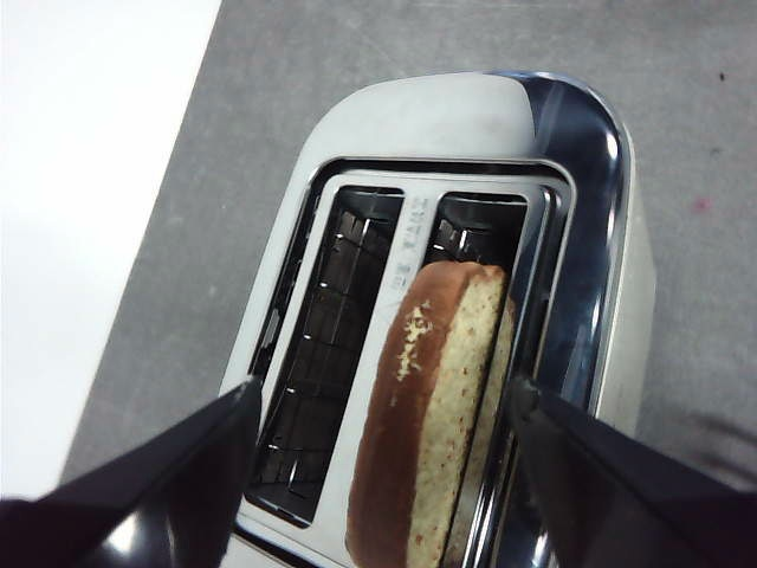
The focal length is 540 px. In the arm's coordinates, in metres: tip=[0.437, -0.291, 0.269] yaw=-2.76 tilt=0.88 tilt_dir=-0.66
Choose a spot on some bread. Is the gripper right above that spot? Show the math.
Bread: at (434, 355)
Spot straight below the gripper: (423, 403)
Offset right in the image ≈ 0.004 m
Offset up in the image ≈ 0.012 m
Image right, in the arm's axes = (cos(yaw), sin(yaw)) = (cos(-2.76), sin(-2.76)) = (-0.928, -0.372)
Image up, in the arm's axes = (-sin(yaw), cos(yaw)) = (0.372, -0.928)
Move = offset right · image right + offset up · image up = 0.004 · (-0.928, -0.372) + 0.012 · (0.372, -0.928) = (0.001, -0.013) m
Goal = tip + move = (0.437, -0.291) + (0.001, -0.013) = (0.438, -0.304) m
Length of the move = √(0.001² + (-0.013)²) = 0.013 m
Lined up (within 0.02 m)? 0.013 < 0.02, so yes
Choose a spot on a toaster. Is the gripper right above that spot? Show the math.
Toaster: at (503, 168)
Spot straight below the gripper: (423, 403)
Offset right in the image ≈ 0.016 m
Offset up in the image ≈ 0.095 m
Image right, in the arm's axes = (cos(yaw), sin(yaw)) = (cos(-2.76), sin(-2.76)) = (-0.928, -0.372)
Image up, in the arm's axes = (-sin(yaw), cos(yaw)) = (0.372, -0.928)
Move = offset right · image right + offset up · image up = 0.016 · (-0.928, -0.372) + 0.095 · (0.372, -0.928) = (0.020, -0.094) m
Goal = tip + move = (0.437, -0.291) + (0.020, -0.094) = (0.457, -0.385) m
Length of the move = √(0.020² + (-0.094)²) = 0.096 m
Lined up (within 0.02 m)? 0.096 ≥ 0.02, so no
